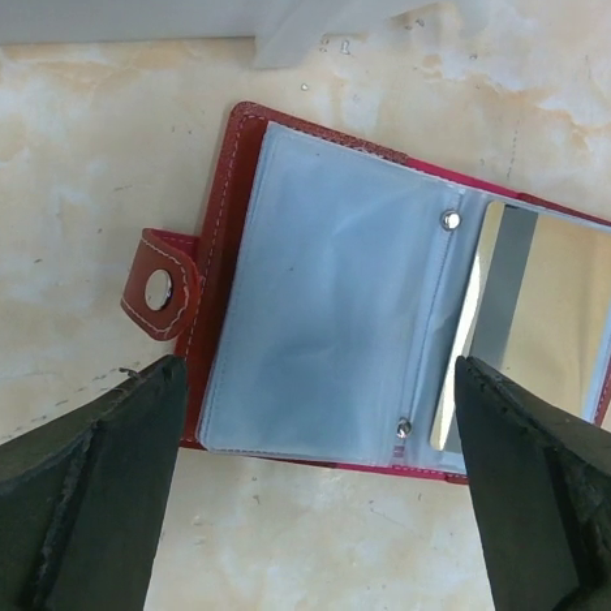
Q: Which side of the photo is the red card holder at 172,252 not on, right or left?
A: right
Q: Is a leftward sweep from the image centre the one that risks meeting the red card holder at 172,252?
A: yes
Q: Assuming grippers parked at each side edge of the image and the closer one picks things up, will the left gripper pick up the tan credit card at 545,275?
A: no
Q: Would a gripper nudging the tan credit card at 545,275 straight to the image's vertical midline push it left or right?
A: left
